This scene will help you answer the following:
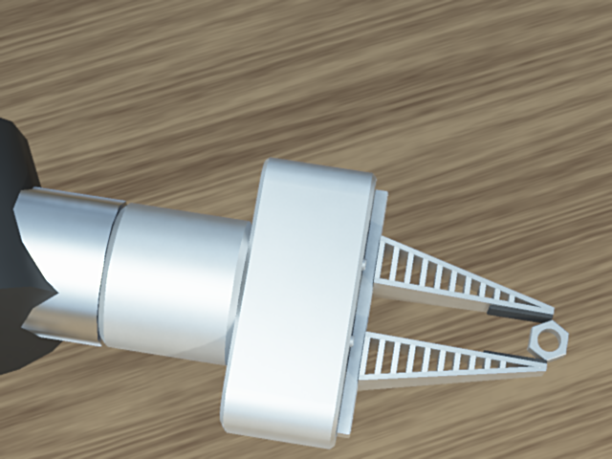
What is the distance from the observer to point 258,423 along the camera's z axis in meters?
0.695

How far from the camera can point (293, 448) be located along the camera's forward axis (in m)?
1.034

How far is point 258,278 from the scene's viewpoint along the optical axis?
704 mm

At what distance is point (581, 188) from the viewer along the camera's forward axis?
1123 mm

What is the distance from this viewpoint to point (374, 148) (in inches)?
44.80

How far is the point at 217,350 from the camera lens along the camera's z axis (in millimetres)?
709

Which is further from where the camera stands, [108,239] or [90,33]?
[90,33]

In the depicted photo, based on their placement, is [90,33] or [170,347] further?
[90,33]

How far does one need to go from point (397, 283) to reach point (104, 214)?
0.130 metres

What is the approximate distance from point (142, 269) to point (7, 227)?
61mm

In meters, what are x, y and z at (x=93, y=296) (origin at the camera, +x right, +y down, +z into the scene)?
(-0.090, 0.029, 0.702)

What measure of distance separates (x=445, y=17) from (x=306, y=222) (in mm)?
513

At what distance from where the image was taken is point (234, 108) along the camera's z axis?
3.784 ft

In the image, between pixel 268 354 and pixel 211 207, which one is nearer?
pixel 268 354

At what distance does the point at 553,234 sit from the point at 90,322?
1.560 ft

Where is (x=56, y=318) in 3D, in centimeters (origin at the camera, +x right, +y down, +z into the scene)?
(-10.7, 3.8, 71.0)

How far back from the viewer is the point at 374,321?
3.529ft

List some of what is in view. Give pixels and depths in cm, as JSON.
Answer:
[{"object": "nut", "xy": [553, 329], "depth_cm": 71.9}]
